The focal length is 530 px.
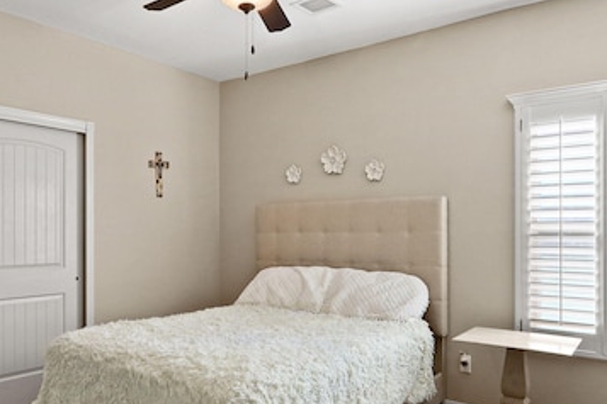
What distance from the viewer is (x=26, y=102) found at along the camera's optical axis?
3580 millimetres

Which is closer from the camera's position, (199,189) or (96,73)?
(96,73)

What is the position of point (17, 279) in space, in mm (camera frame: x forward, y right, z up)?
(3520, -1992, -540)

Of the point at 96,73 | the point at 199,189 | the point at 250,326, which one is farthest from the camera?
the point at 199,189

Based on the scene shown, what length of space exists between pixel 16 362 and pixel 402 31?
3.63m

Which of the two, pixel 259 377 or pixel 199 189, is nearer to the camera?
pixel 259 377

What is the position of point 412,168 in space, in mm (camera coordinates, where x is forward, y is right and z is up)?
(3983, 791, 238)

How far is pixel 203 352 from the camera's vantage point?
2452mm

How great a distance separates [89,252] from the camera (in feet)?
12.8

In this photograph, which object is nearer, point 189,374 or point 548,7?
point 189,374

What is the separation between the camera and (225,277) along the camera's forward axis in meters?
5.08

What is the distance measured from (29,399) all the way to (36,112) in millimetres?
2039

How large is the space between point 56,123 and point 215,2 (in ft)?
4.72

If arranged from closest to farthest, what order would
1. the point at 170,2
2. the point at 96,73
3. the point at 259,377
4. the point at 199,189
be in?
the point at 259,377 → the point at 170,2 → the point at 96,73 → the point at 199,189

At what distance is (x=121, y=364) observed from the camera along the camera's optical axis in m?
2.37

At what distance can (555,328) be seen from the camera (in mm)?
3347

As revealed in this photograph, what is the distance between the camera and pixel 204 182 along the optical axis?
5.00m

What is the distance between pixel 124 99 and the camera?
14.0 feet

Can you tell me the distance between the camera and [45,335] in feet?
12.0

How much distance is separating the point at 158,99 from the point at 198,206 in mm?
1032

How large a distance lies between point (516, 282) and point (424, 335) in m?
0.69

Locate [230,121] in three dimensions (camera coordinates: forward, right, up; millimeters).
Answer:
(5098, -718, 773)

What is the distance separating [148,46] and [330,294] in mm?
2414
